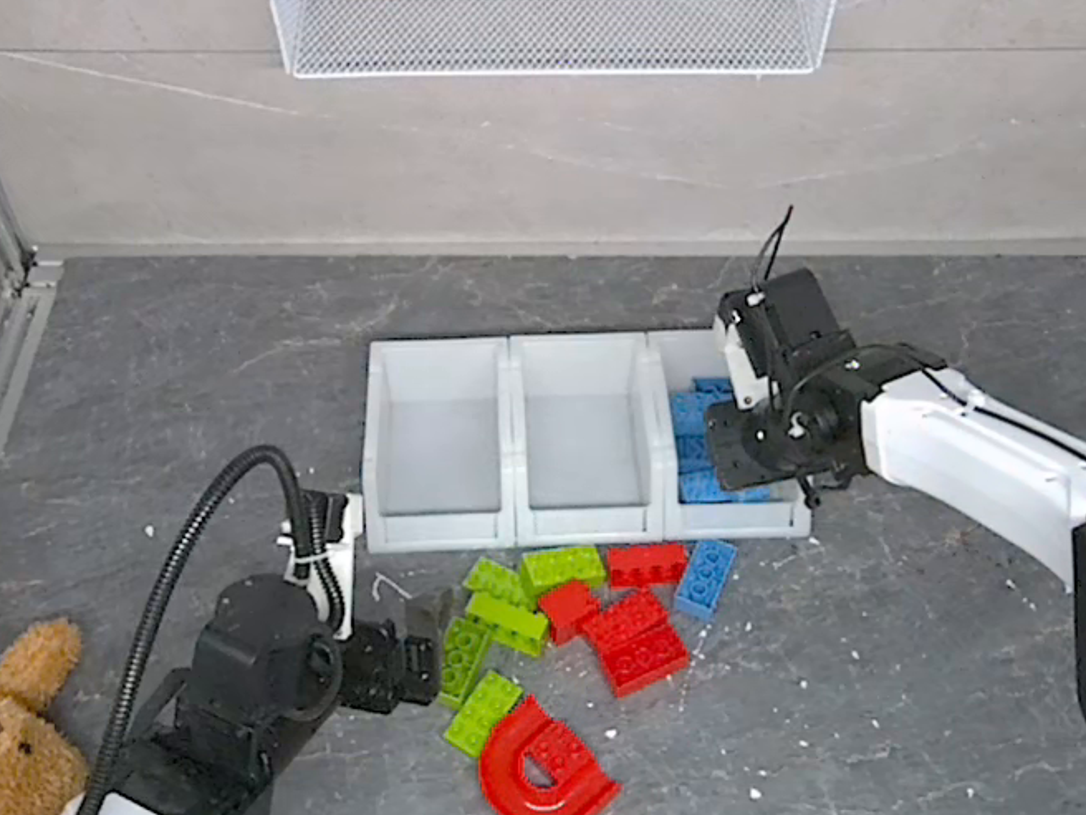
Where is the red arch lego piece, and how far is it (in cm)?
(540, 774), 88.8 cm
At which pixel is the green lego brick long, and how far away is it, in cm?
(515, 625), 94.3 cm
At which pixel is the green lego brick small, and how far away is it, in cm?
(469, 729), 90.3 cm
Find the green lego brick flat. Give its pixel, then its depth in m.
(485, 578), 0.989 m
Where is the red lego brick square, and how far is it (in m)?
(568, 608), 0.952 m
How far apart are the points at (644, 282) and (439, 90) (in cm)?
27.8
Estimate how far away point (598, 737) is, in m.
0.908
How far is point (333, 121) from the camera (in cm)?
115.8
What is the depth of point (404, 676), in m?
0.785
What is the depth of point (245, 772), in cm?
65.3
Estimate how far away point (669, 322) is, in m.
1.180
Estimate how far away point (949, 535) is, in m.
1.028
